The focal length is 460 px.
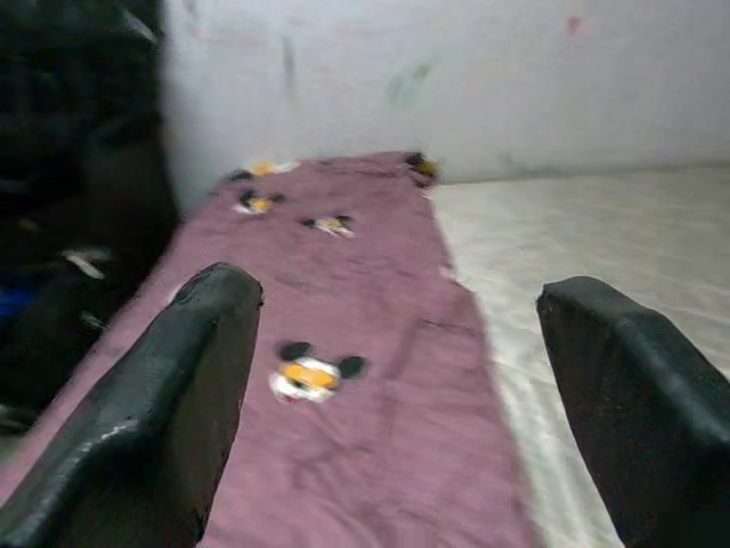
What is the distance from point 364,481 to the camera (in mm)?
499

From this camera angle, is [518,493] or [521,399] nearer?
[518,493]

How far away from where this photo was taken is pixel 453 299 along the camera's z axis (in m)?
0.781

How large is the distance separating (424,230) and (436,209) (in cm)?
17.8

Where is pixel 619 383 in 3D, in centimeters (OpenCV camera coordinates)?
(4.0, 1.7, 7.3)

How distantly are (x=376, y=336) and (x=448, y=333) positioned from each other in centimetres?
10.9

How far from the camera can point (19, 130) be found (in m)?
0.918

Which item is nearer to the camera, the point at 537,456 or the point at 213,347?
the point at 213,347

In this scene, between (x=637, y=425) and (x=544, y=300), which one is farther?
(x=544, y=300)

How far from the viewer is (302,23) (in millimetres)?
1174

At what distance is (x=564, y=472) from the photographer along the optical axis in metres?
0.509

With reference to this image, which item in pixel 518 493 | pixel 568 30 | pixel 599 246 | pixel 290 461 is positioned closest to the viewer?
pixel 518 493

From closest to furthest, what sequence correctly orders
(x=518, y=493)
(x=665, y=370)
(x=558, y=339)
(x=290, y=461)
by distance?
(x=665, y=370) < (x=558, y=339) < (x=518, y=493) < (x=290, y=461)

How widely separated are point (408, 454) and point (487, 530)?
11.8 centimetres

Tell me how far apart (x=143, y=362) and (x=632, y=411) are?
71 mm

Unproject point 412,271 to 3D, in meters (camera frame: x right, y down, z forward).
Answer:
(0.085, -0.001, 0.867)

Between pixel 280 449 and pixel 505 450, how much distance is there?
253mm

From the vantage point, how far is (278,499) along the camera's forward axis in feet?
1.582

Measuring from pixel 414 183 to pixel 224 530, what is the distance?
0.972 meters

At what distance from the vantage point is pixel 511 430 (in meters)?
0.562

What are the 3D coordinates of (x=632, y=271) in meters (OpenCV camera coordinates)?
(0.486, -0.002, 0.852)

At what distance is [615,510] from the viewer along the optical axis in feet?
0.252

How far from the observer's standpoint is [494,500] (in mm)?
447
